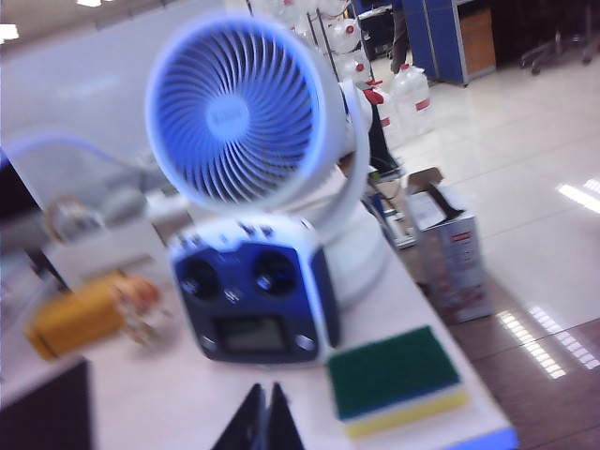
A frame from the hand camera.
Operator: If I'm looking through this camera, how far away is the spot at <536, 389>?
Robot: 109.9 centimeters
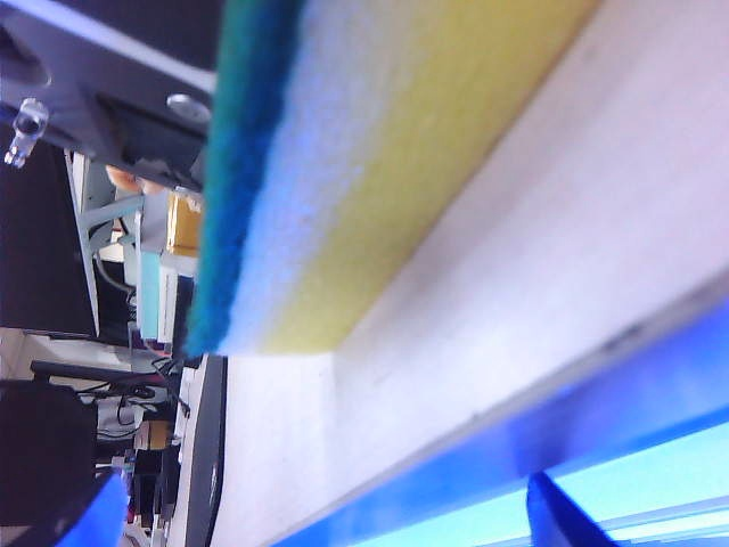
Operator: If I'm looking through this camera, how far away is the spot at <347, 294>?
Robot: 9.0 centimeters
